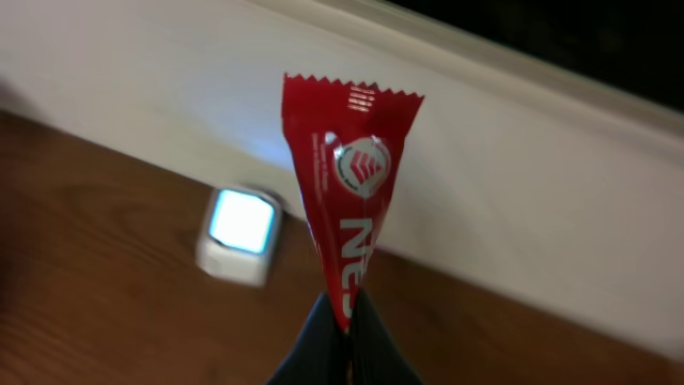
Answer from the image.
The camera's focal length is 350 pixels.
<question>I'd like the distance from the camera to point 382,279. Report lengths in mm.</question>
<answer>roughly 595 mm</answer>
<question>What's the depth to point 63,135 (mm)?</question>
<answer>roughly 616 mm</answer>
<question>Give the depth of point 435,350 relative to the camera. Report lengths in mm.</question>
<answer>roughly 548 mm</answer>
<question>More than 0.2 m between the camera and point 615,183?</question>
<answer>yes</answer>
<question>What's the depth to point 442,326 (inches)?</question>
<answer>roughly 22.5 in</answer>
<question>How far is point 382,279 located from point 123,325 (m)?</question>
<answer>roughly 0.391 m</answer>
